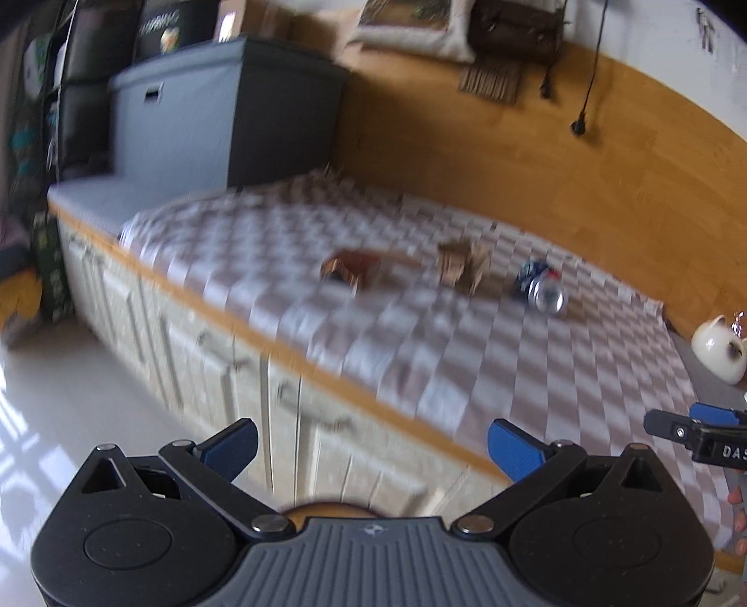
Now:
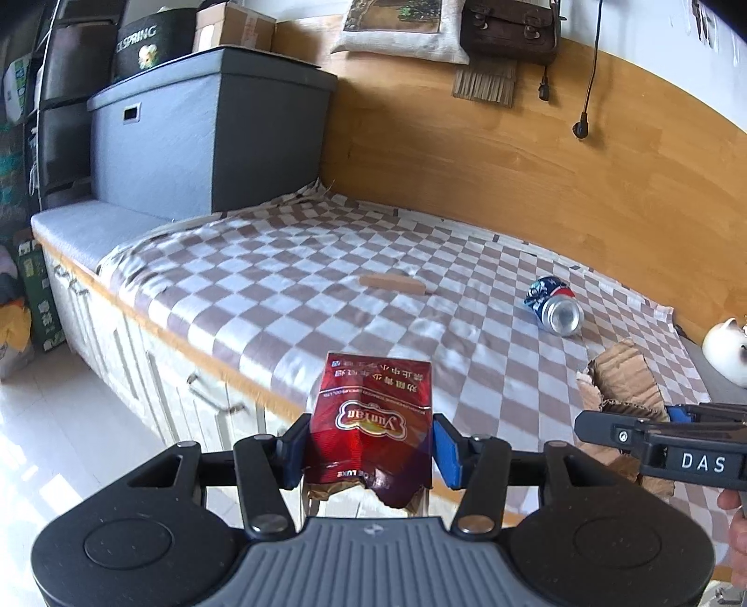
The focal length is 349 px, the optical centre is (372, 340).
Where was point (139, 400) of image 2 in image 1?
[146, 365]
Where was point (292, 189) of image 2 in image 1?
[304, 170]
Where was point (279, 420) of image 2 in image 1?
[281, 372]
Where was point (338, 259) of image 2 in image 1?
[344, 234]
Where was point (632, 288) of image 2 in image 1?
[623, 280]
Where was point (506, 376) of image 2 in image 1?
[488, 342]
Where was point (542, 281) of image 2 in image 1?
[531, 264]
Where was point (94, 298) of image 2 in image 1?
[109, 265]
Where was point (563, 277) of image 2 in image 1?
[555, 265]
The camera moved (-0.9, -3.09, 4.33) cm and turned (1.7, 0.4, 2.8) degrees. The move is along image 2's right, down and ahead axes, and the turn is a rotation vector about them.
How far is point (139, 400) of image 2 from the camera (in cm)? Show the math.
Same point in image 1: (146, 365)
Lens distortion: too large to triangulate
Depth ≈ 67.3 cm
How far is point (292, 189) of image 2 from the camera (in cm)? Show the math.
Same point in image 1: (304, 170)
Lens distortion: too large to triangulate
Depth ≈ 75.8 cm
